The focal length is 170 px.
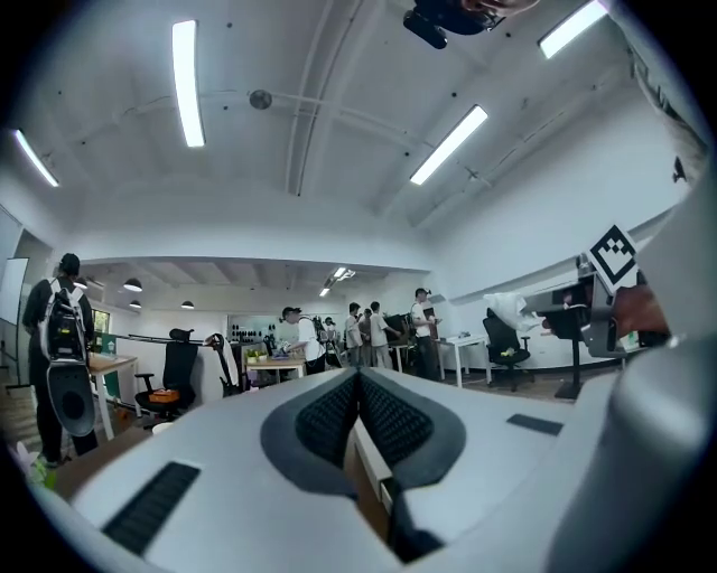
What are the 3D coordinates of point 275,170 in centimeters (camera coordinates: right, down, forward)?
(-131.8, -185.4, 223.8)

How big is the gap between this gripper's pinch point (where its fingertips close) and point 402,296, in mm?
4817

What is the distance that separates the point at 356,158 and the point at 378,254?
5.302ft

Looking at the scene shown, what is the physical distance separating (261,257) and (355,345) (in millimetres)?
2605

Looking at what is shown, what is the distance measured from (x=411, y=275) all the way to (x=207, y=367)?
4.522m

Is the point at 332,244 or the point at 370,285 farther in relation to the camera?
the point at 370,285

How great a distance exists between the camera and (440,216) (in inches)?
127.76

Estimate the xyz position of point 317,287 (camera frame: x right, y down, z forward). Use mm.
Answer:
(-1289, 30, 5368)

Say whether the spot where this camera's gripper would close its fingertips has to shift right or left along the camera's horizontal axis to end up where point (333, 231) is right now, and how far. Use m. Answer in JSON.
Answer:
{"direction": "left", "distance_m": 0.414}

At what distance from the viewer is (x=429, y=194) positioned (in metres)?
2.819

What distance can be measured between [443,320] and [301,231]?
10.641 feet

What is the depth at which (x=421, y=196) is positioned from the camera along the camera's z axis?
9.498 ft

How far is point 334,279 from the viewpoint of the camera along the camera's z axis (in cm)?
507.8

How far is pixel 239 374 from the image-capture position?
1.653 m

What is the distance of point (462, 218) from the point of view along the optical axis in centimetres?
284.0

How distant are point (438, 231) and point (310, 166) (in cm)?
282.0

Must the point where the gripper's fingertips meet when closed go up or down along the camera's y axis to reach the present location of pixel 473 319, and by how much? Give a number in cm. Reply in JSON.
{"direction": "down", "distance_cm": 58.2}

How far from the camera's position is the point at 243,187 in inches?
89.65

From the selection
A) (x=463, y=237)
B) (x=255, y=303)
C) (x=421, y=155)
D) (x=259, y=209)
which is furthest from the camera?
(x=255, y=303)

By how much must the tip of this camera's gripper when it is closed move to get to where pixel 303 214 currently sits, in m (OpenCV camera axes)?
(-0.907, -1.244, 2.488)

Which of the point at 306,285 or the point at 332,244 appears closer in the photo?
the point at 332,244

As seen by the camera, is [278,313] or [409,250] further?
[278,313]

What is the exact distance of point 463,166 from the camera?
1.921m

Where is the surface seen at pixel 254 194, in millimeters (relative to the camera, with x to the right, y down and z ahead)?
(-1692, -1523, 2337)

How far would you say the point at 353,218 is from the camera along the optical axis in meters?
2.972

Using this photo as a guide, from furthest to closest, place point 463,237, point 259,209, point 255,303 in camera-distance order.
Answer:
point 255,303
point 463,237
point 259,209

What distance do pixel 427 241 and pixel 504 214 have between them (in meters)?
1.720
